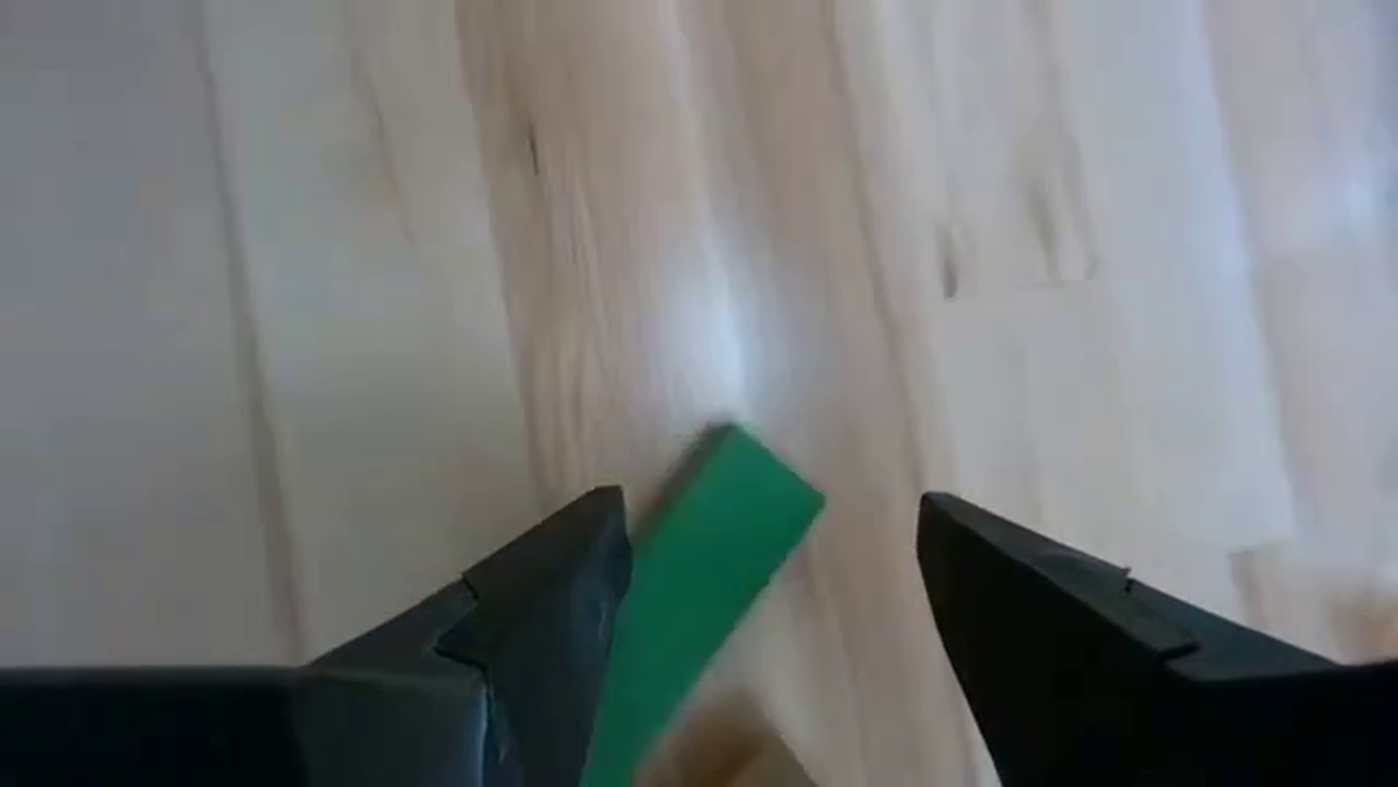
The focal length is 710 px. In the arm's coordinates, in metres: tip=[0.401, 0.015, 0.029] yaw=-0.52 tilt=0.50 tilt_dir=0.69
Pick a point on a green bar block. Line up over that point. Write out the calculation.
Green bar block: pixel (735, 517)
Where the gripper would land: (749, 509)
Error right in the picture ~ -0.003 m
Error up in the picture ~ -0.001 m
Picture right, in the arm's axes = (cos(yaw), sin(yaw)) = (cos(-0.52), sin(-0.52)) = (0.868, -0.497)
Picture up, in the arm's axes = (-sin(yaw), cos(yaw)) = (0.497, 0.868)
Move = error right * picture right + error up * picture up = -0.003 * (0.868, -0.497) + (-0.001) * (0.497, 0.868) = (-0.003, 0.001) m
Goal = tip + move = (0.401, 0.015) + (-0.003, 0.001) = (0.398, 0.016) m
Length of the move = sqrt((-0.003)**2 + 0.001**2) = 0.003 m
Lined up to begin with (within 0.02 m)? 0.003 < 0.02, so yes
